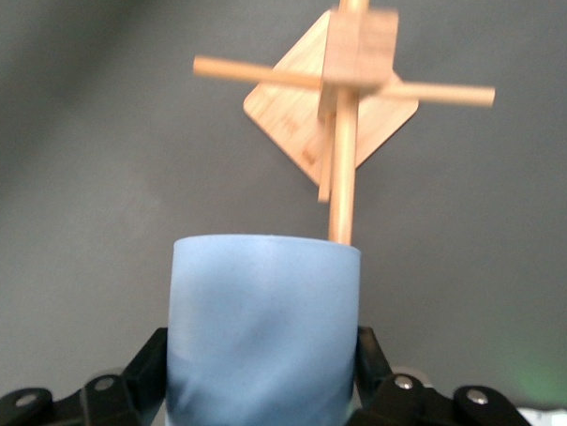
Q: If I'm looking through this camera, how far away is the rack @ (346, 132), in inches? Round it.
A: Its depth is about 6 in.
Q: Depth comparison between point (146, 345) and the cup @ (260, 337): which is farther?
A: Point (146, 345) sits farther back.
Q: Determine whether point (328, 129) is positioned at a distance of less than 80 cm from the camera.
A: yep
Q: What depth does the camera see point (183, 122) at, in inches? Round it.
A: About 19 in from the camera.
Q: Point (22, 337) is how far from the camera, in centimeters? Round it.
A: That's 57 cm.
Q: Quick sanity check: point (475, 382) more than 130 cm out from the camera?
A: nope
